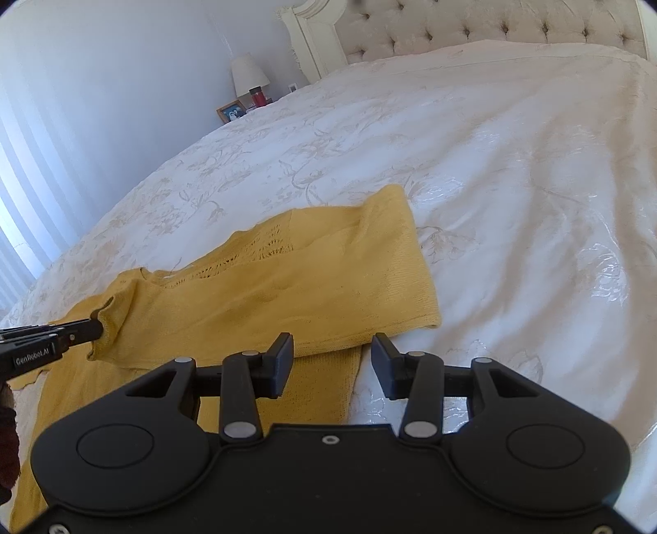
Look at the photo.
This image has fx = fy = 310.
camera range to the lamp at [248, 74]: 142.5 centimeters
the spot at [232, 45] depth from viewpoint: 147.2 centimeters
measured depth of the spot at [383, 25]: 96.2 centimeters
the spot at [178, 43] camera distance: 124.8 centimeters
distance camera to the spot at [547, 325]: 14.2 centimeters
